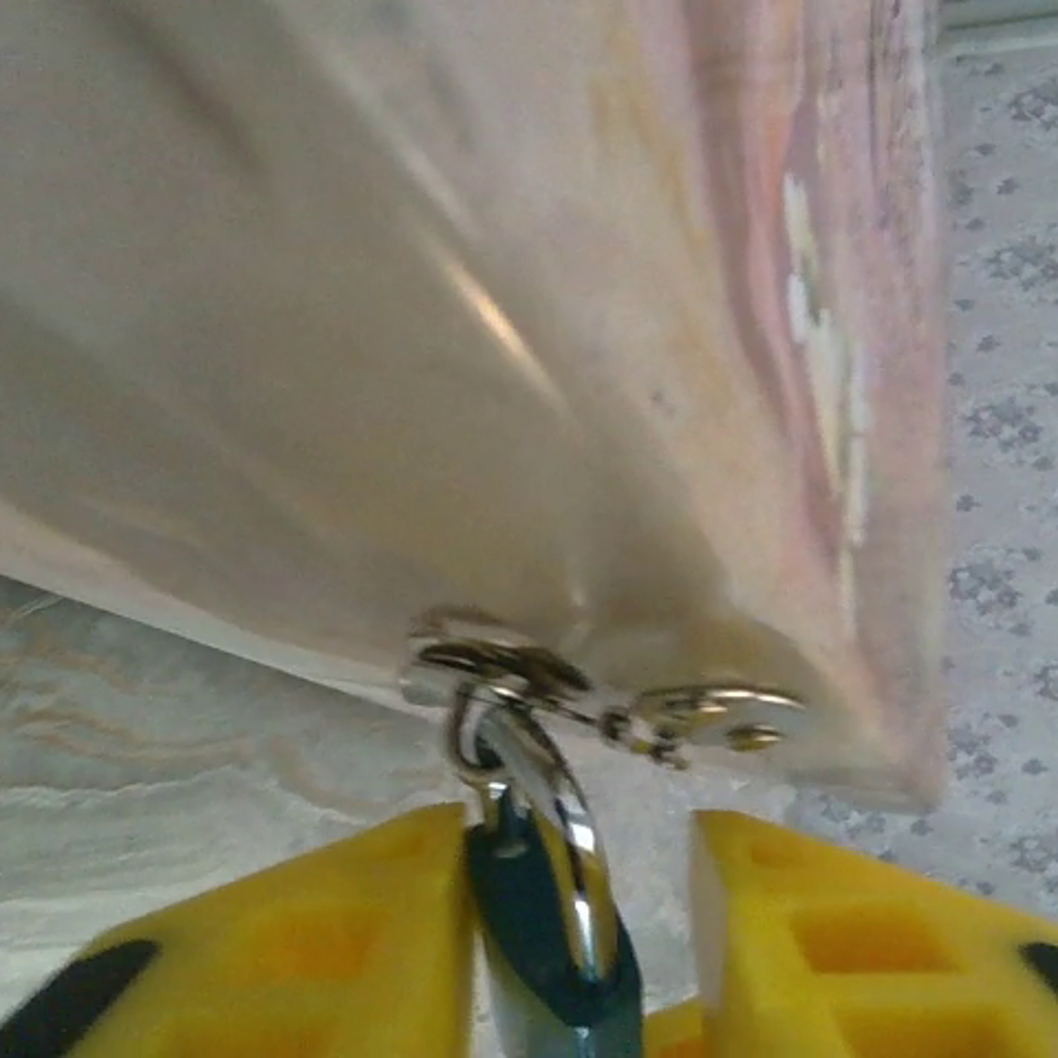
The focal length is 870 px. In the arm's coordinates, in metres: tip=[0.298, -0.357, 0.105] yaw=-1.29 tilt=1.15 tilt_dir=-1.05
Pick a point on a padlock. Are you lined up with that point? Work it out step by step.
Padlock: pixel (516, 924)
Going straight down, the gripper lands at: (86, 712)
Gap right in the image ≈ -0.017 m (measured parallel to the ground, though from here the point appears right of the landing spot)
Gap up in the image ≈ 0.004 m
Image right, in the arm's axes = (cos(yaw), sin(yaw)) = (cos(-1.29), sin(-1.29)) = (0.277, -0.961)
Image up, in the arm's axes = (-sin(yaw), cos(yaw)) = (0.961, 0.277)
Move = gap right × image right + gap up × image up = -0.017 × (0.277, -0.961) + 0.004 × (0.961, 0.277) = (-0.001, 0.017) m
New position = tip + move = (0.298, -0.357) + (-0.001, 0.017) = (0.297, -0.340) m
Distance to move = √((-0.001)² + 0.017²) = 0.017 m
Lined up (within 0.02 m)? 0.017 < 0.02, so yes
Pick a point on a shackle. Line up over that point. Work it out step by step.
Shackle: pixel (549, 796)
Going straight down, the gripper lands at: (86, 712)
Gap right in the image ≈ -0.013 m (measured parallel to the ground, though from here the point appears right of the landing spot)
Gap up in the image ≈ 0.015 m (measured parallel to the ground, though from here the point appears below the landing spot)
Image right, in the arm's axes = (cos(yaw), sin(yaw)) = (cos(-1.29), sin(-1.29)) = (0.277, -0.961)
Image up, in the arm's axes = (-sin(yaw), cos(yaw)) = (0.961, 0.277)
Move = gap right × image right + gap up × image up = -0.013 × (0.277, -0.961) + 0.015 × (0.961, 0.277) = (0.011, 0.017) m
New position = tip + move = (0.298, -0.357) + (0.011, 0.017) = (0.309, -0.340) m
Distance to move = √(0.011² + 0.017²) = 0.02025 m
Lined up before the move (within 0.02 m)? 0.02025 ≥ 0.02, so no
